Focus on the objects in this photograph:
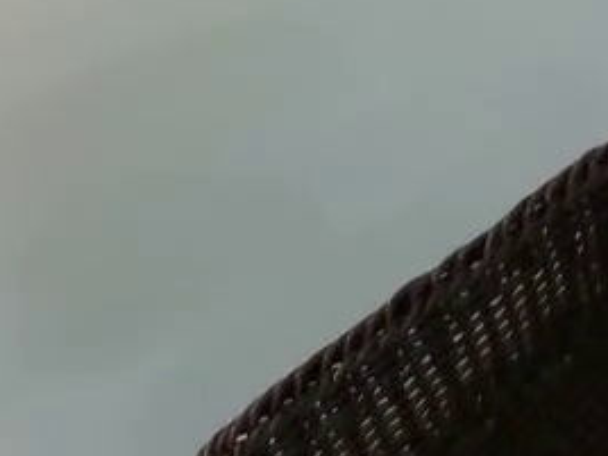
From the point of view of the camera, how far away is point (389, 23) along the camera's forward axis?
2.420 feet

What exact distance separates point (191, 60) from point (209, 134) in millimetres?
59

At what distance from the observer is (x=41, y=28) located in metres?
0.727

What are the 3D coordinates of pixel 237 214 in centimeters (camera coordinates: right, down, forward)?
(-3.0, -0.6, 63.0)

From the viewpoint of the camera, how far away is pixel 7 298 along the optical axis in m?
0.588

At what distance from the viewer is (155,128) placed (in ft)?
2.205

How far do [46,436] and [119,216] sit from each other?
0.421 feet

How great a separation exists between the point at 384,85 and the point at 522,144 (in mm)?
78

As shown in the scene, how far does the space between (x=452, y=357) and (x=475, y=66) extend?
0.238 meters

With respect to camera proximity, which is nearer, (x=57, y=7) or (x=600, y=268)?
(x=600, y=268)

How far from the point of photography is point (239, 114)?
0.681m

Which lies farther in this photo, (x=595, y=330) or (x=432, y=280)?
(x=595, y=330)

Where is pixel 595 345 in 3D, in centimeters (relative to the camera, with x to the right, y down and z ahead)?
(11.8, 4.8, 56.3)

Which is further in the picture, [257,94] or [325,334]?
[257,94]

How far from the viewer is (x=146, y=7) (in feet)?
2.434

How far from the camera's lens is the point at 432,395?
513mm

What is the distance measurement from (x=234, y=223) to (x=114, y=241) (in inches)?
2.15

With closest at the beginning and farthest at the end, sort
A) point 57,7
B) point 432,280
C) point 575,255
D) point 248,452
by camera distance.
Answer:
point 248,452 → point 432,280 → point 575,255 → point 57,7

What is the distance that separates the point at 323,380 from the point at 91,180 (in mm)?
213

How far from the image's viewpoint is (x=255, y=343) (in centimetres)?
57.2

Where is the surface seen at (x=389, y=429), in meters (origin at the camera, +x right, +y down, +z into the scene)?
(0.031, 0.074, 0.502)

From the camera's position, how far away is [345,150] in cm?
66.4

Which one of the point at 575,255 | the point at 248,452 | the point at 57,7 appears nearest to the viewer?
the point at 248,452
